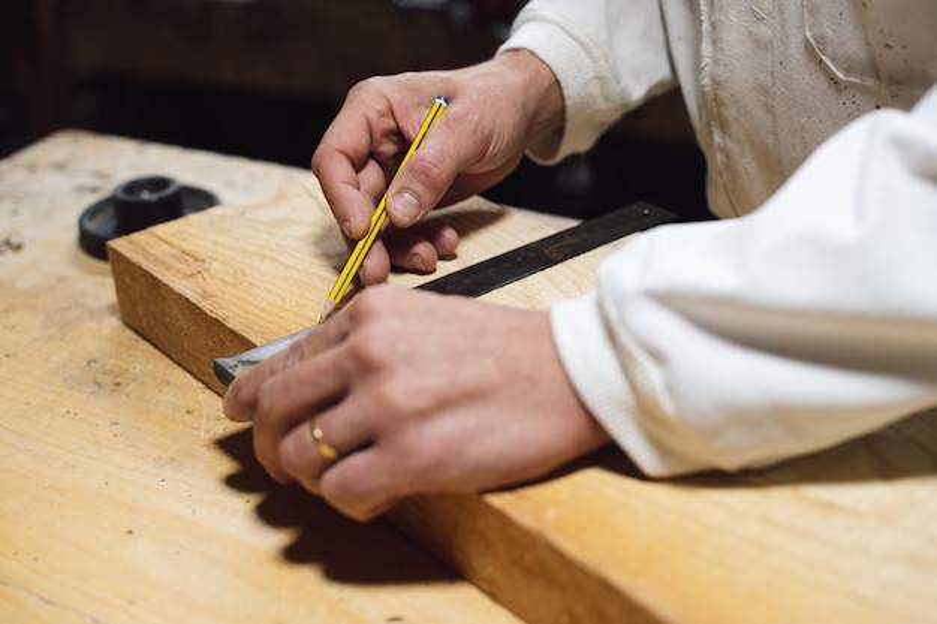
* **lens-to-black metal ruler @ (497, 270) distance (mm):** 731
